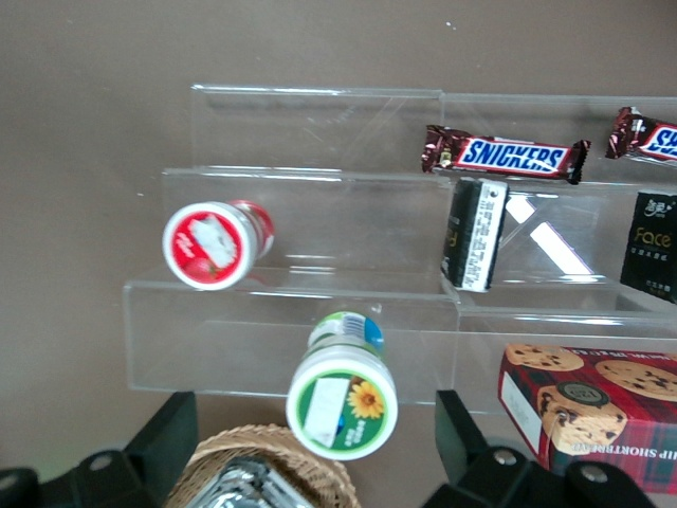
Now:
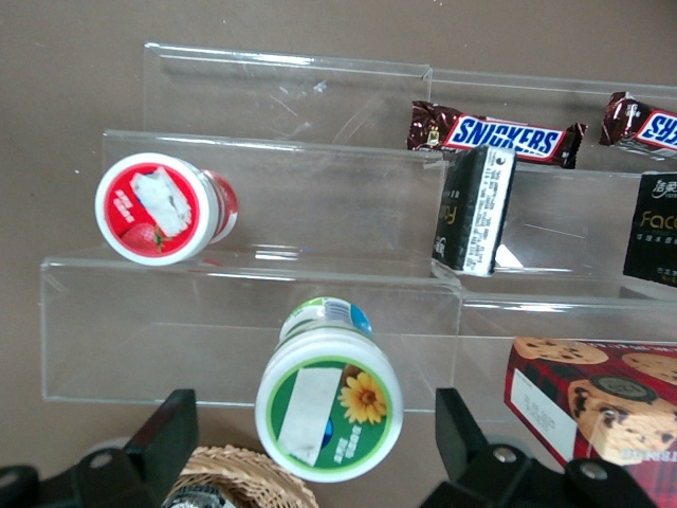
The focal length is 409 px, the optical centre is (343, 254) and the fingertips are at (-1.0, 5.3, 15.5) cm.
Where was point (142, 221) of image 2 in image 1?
[199, 256]
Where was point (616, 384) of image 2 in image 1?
[577, 390]
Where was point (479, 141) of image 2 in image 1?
[487, 160]
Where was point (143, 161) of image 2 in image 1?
[198, 210]
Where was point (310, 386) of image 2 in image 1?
[326, 391]
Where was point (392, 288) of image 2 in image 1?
[400, 303]
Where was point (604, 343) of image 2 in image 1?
[587, 350]
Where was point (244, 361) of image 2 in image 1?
[281, 361]
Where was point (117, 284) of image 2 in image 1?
[181, 301]
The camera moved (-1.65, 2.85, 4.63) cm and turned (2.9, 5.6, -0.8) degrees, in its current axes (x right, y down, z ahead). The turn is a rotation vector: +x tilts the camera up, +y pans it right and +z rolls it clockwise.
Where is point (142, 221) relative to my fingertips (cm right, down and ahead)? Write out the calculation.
In image 1: (199, 256)
Lens distortion: small
With the camera's turn undone = (199, 256) rotated by (-2.9, -5.6, 0.8) degrees = (152, 275)
Shift in y = 275 − 221 = 54 px
Pixels from centre = 275 − 254 = 21 px
Depth = (focal length × move down − pixels from centre × move ahead) ÷ shift = (409 × 2.85 − 21 × 4.63) ÷ 54 = (1165.65 − 97.23) ÷ 54 = 1068.42 ÷ 54 = 19.8 cm
Right of the camera = (x − centre x) × depth ÷ focal length = (142 − 343) × 19.8 ÷ 409 = -9.7 cm
Down from the camera = (y − centre y) × depth ÷ focal length = (221 − 254) × 19.8 ÷ 409 = -1.6 cm
From the fingertips = (right, down, depth) − fingertips = (-9.7, -1.6, 19.8) − (-1.0, 5.3, 15.5) = (-8.7, -6.9, 4.3) cm
Between the fingers? no
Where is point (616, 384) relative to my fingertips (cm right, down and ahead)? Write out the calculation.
In image 1: (577, 390)
Lens distortion: small
With the camera's turn undone = (577, 390) rotated by (-2.9, -5.6, 0.8) degrees = (528, 409)
Shift in x = 528 − 616 = -88 px
Pixels from centre = 528 − 343 = 185 px
Depth = (focal length × move right − pixels from centre × move ahead) ÷ shift = (409 × (-1.65) − 185 × 4.63) ÷ (-88) = (-674.85 − 856.55) ÷ (-88) = -1531.4 ÷ (-88) = 17.4 cm
Right of the camera ≈ 11.8 cm
Down from the camera ≈ 5.6 cm
From the fingertips = (right, down, depth) − fingertips = (11.8, 5.6, 17.4) − (-1.0, 5.3, 15.5) = (12.8, 0.3, 1.9) cm
Between the fingers? no
